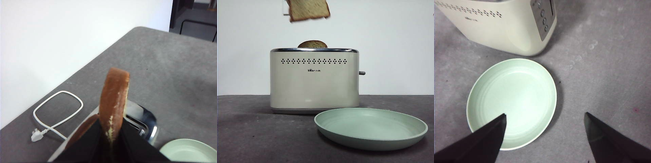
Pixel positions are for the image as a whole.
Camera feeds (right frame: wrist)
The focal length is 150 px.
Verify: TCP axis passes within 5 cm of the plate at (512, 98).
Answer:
No
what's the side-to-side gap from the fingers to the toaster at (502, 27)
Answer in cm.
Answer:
Roughly 8.2 cm to the left.
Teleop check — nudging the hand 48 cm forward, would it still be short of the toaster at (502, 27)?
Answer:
No
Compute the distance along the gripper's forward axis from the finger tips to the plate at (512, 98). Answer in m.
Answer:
The plate at (512, 98): 0.208 m.
